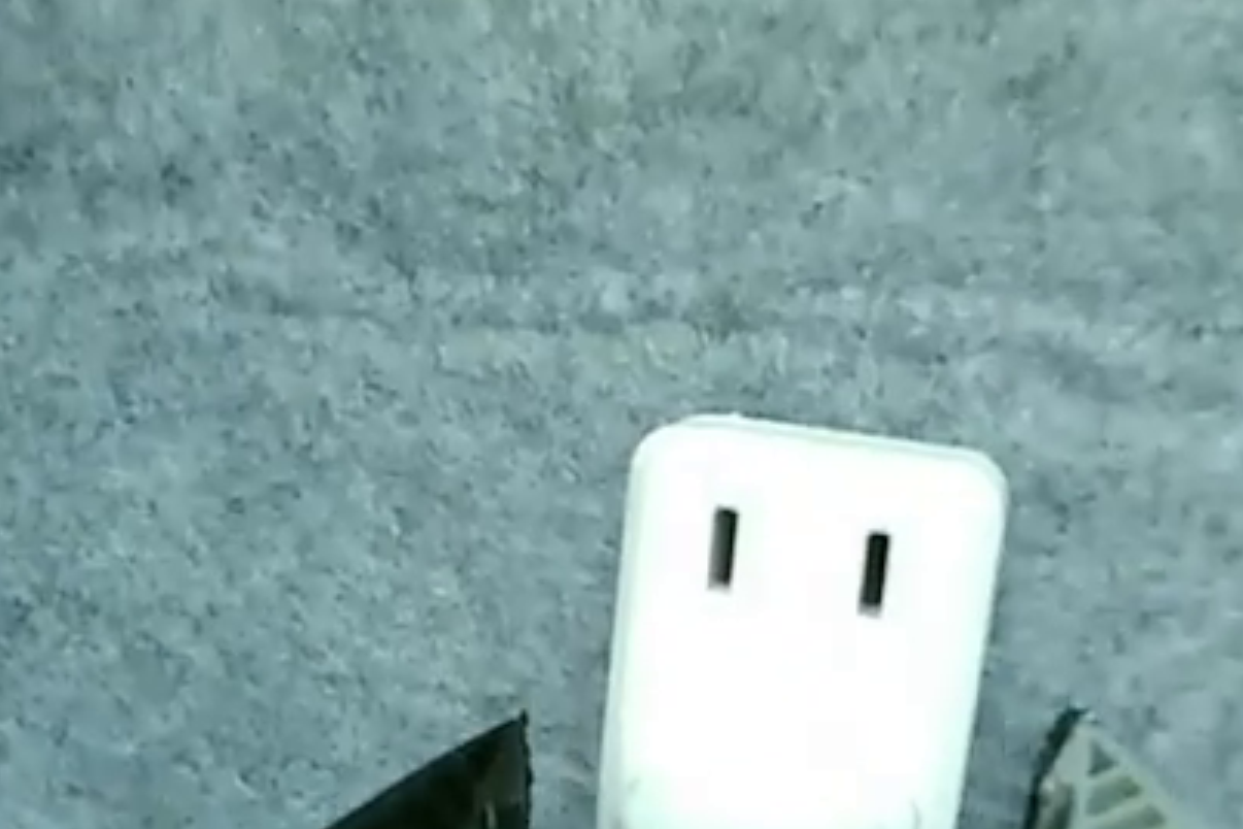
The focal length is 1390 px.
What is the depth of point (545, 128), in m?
0.121
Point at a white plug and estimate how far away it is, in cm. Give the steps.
Location: (805, 601)
Edges: (605, 746), (961, 795)
Span in the image = sqrt((961 - 605)^2 + (795 - 746)^2) = 359 px
Physical span: about 3.0 cm
Depth = focal length * physical span / span in the image = 1390 * 3.0 / 359 = 11.6 cm
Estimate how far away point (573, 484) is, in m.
0.125
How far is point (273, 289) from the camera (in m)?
0.131
